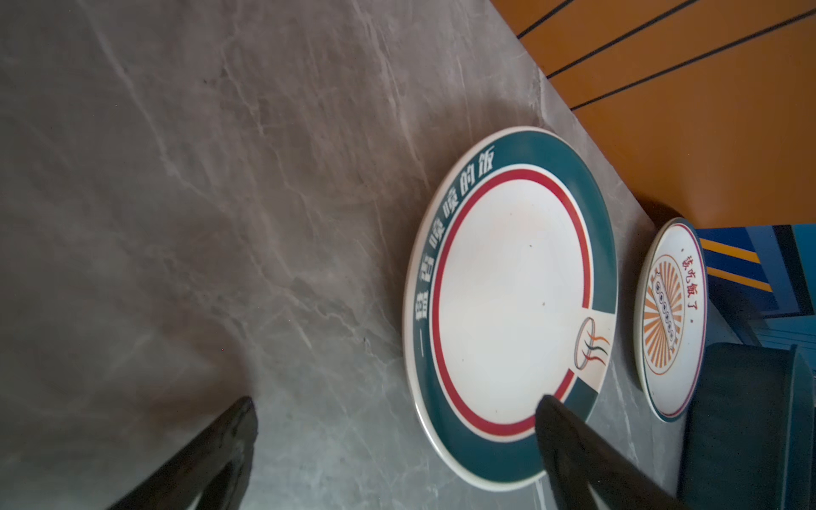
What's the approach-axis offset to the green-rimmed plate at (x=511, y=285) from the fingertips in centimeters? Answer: 7.9 centimetres
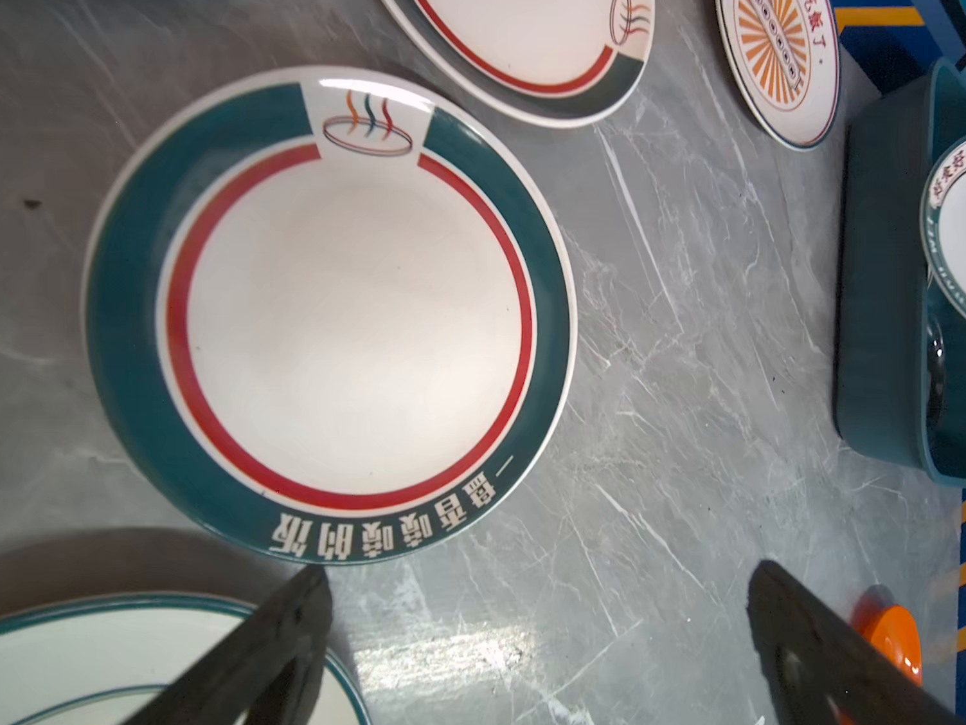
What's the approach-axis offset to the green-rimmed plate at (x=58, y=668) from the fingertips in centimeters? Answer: 1.3 centimetres
